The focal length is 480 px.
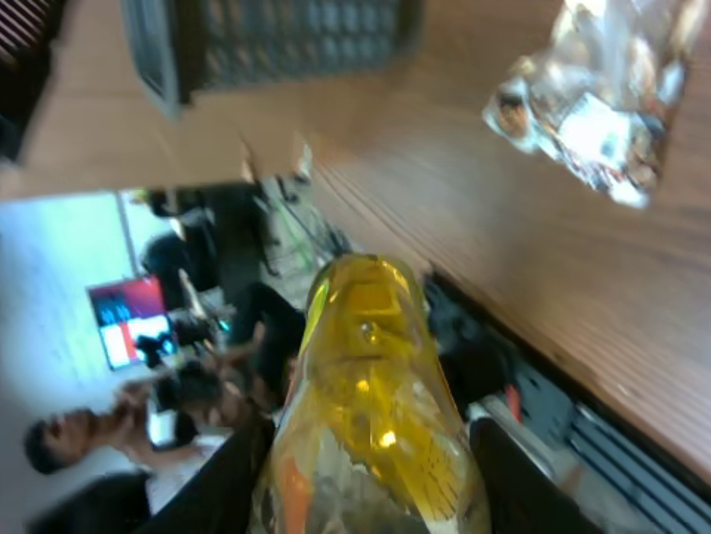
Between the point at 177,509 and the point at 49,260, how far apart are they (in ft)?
13.555

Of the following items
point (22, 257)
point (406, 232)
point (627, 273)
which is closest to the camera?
point (627, 273)

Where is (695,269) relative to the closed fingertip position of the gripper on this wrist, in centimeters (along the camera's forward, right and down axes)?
(22.6, 23.3, -3.3)

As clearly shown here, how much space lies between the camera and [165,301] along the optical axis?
3.424 metres

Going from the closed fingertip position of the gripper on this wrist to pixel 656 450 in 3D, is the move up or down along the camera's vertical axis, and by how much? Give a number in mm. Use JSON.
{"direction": "down", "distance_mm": 112}

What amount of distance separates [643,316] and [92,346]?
411.8 centimetres

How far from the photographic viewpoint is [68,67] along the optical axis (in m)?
0.745

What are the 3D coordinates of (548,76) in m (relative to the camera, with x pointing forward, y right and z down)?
(0.355, 0.148, -0.145)

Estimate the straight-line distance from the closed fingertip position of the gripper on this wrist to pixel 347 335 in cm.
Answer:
2.2

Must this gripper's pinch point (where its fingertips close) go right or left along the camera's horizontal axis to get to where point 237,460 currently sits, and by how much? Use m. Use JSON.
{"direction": "left", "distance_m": 0.023}

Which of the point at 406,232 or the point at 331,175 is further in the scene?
the point at 331,175

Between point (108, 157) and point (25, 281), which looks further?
point (25, 281)

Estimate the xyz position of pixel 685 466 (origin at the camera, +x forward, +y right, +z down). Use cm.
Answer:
(35.2, 25.4, 15.4)

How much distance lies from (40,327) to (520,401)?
13.197 ft

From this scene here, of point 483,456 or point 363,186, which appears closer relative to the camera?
point 483,456

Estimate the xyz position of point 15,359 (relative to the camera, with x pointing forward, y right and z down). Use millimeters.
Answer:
(3615, -2454, 671)

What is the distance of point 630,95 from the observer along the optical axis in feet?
1.013

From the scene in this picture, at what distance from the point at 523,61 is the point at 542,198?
122 mm

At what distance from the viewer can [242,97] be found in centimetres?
84.4

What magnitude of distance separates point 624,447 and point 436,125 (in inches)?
14.75

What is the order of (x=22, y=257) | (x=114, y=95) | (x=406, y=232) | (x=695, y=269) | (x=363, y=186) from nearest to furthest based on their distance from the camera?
(x=695, y=269)
(x=406, y=232)
(x=363, y=186)
(x=114, y=95)
(x=22, y=257)

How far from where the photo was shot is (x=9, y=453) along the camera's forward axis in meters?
3.692

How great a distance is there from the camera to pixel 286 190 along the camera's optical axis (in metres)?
3.292

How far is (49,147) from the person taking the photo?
779 mm

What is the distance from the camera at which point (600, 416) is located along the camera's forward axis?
0.401m

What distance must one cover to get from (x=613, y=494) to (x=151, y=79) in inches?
24.08

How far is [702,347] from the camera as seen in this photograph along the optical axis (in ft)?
1.066
